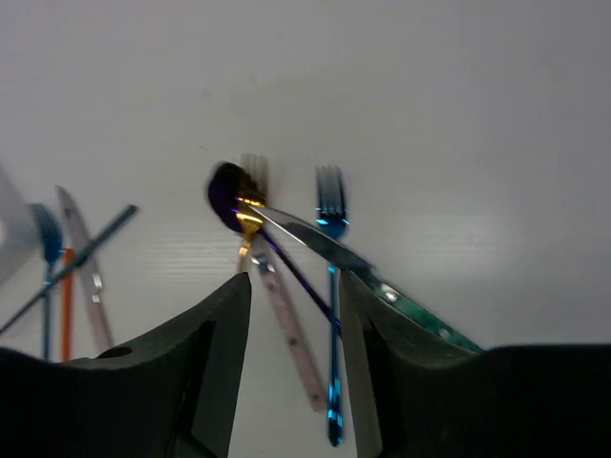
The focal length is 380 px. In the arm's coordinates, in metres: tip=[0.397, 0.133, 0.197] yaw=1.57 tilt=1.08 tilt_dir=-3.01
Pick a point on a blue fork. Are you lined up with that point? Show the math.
Blue fork: pixel (331, 219)
Where the gripper would land if it went straight down: (352, 291)
Offset right in the picture ≈ -0.014 m
Offset up in the picture ≈ 0.058 m
Picture right, in the arm's axes = (cos(yaw), sin(yaw)) = (cos(1.57), sin(1.57)) = (0.001, 1.000)
Picture up, in the arm's axes = (-sin(yaw), cos(yaw)) = (-1.000, 0.001)
Move = offset right · picture right + offset up · picture up = -0.014 · (0.001, 1.000) + 0.058 · (-1.000, 0.001) = (-0.058, -0.014) m
Target = tip + move = (0.397, 0.133) + (-0.058, -0.014) = (0.339, 0.119) m
Distance to move = √((-0.058)² + (-0.014)²) = 0.060 m
Lined up (within 0.02 m)? 0.060 ≥ 0.02, so no
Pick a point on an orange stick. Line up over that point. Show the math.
Orange stick: pixel (67, 320)
Where the gripper would land if it went straight down: (352, 291)
Offset right in the picture ≈ -0.277 m
Offset up in the picture ≈ -0.022 m
Picture right, in the arm's axes = (cos(yaw), sin(yaw)) = (cos(1.57), sin(1.57)) = (0.001, 1.000)
Picture up, in the arm's axes = (-sin(yaw), cos(yaw)) = (-1.000, 0.001)
Move = offset right · picture right + offset up · picture up = -0.277 · (0.001, 1.000) + (-0.022) · (-1.000, 0.001) = (0.022, -0.277) m
Target = tip + move = (0.397, 0.133) + (0.022, -0.277) = (0.419, -0.144) m
Distance to move = √(0.022² + (-0.277)²) = 0.278 m
Lined up before moving (within 0.02 m)? 0.278 ≥ 0.02, so no
